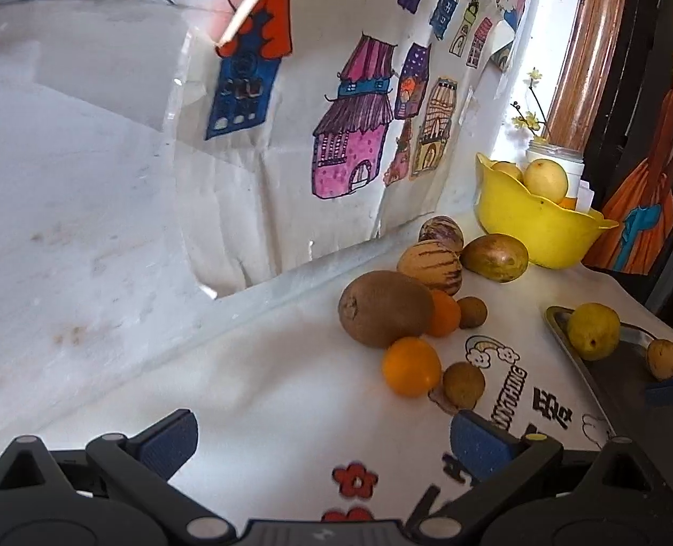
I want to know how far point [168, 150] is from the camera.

0.152 m

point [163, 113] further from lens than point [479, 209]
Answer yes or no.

no

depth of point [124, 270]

0.160 m

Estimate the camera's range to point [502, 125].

0.536 m

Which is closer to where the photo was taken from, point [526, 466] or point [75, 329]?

point [526, 466]

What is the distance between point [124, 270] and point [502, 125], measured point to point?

0.558 m

